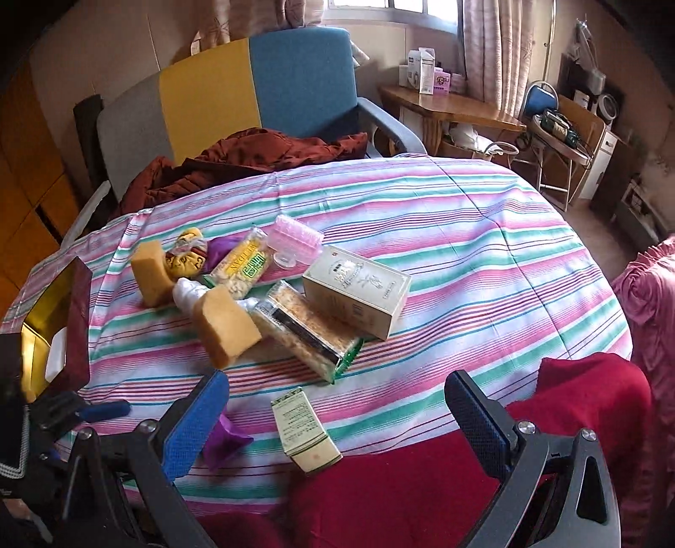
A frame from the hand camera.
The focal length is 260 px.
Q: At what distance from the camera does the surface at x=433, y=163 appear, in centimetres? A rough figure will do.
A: 47
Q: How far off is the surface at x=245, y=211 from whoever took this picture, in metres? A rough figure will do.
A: 0.40
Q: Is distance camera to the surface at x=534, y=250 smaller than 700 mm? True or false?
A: true
